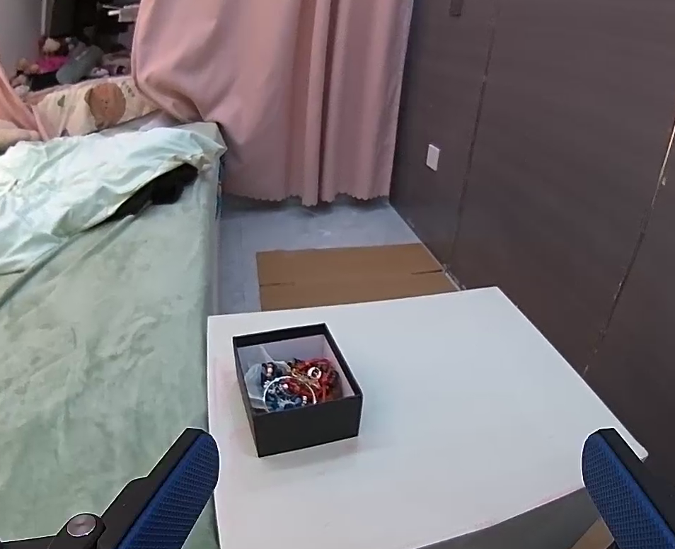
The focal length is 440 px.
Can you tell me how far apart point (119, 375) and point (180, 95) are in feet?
4.754

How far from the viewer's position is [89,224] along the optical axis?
2.586 feet

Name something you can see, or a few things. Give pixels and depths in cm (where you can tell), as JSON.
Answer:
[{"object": "white tabletop", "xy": [451, 435], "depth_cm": 41.3}, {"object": "black box", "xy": [296, 389], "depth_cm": 41.7}, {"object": "bed", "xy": [19, 350]}]

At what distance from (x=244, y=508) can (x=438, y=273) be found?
53.49 inches

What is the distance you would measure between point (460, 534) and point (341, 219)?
1729mm

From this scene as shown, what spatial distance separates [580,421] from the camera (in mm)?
417

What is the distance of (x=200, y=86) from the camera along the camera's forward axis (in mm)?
1593

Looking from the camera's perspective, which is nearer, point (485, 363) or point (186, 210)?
point (485, 363)

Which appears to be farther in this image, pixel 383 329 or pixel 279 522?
pixel 383 329

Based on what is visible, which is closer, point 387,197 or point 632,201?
point 632,201

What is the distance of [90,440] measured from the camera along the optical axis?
38.0cm

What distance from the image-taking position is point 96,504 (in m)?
0.317

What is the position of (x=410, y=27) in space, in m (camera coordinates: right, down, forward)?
(0.289, -1.121, 1.726)

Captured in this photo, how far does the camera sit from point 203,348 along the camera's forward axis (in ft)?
1.750

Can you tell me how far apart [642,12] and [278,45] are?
52.59 inches

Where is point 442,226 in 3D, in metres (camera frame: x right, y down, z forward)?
(0.395, -0.185, 1.617)

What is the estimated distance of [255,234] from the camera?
1805 mm

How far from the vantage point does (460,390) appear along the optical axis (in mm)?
472
